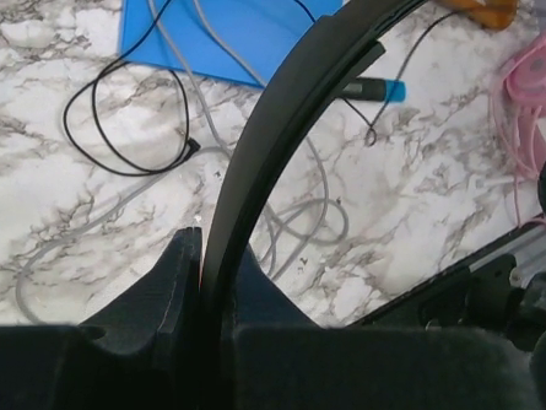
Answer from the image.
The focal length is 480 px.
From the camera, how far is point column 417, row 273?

24.5 in

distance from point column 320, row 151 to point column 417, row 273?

8.4 in

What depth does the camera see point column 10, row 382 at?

1.2 in

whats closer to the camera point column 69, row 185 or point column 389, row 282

point column 69, row 185

